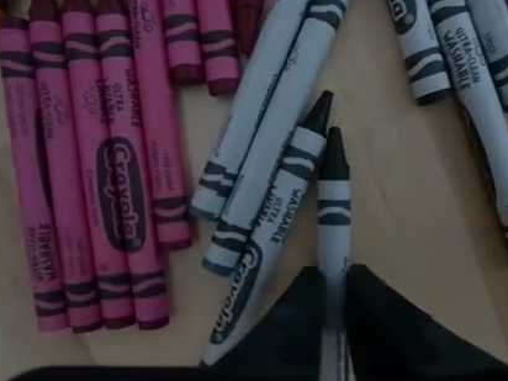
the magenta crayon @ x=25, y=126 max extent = 80 millimeters
